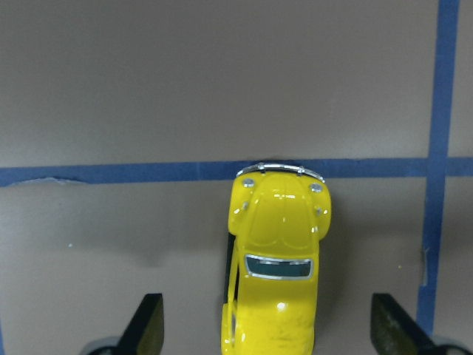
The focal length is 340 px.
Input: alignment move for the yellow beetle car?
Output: 0.006m to the right, 0.043m up.
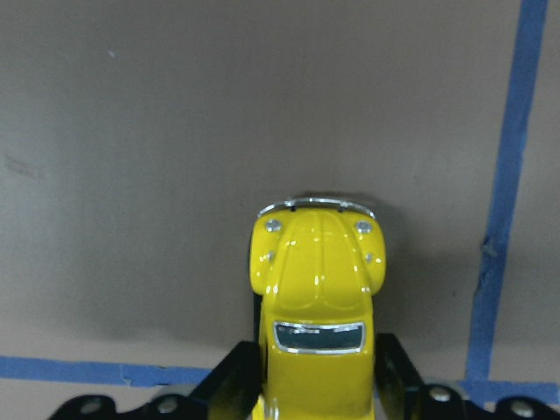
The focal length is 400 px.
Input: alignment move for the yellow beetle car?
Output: 0.000m to the right, 0.046m up.
